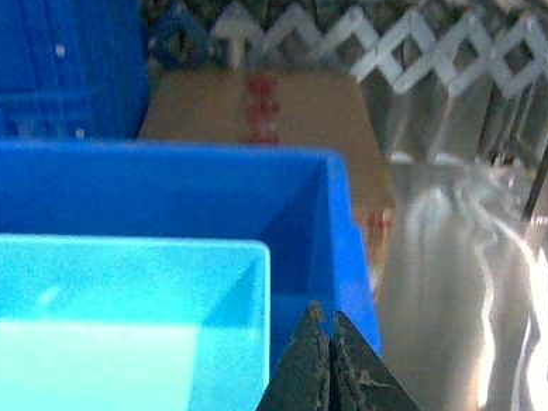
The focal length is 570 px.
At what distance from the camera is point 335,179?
1.584 feet

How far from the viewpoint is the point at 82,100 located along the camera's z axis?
0.671 m

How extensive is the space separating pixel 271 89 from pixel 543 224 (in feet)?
1.785

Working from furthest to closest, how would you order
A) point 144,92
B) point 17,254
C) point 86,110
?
point 144,92 > point 86,110 > point 17,254

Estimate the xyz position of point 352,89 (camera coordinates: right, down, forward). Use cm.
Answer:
(14.3, -21.3, 103.6)

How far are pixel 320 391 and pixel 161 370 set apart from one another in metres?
0.460

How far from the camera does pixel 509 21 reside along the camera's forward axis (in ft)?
3.615

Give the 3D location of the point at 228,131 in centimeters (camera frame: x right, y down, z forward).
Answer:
(-7.3, -11.9, 90.4)

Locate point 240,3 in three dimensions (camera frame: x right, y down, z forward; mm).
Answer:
(-65, -386, 1073)

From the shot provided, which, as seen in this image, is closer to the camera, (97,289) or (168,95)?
(97,289)

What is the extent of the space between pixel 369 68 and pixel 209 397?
0.811 meters

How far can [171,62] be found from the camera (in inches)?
44.87

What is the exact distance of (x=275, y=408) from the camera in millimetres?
74

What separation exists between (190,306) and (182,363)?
0.175 feet

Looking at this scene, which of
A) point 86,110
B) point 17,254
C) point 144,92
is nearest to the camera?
point 17,254

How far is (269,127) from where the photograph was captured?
91.9cm

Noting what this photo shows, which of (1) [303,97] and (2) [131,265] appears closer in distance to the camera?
(2) [131,265]

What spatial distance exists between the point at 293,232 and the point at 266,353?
0.164m

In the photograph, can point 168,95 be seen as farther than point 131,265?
Yes

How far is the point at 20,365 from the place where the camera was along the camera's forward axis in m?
0.510

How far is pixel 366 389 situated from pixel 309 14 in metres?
1.087

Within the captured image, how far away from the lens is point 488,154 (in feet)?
6.137

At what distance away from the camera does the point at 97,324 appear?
550 millimetres
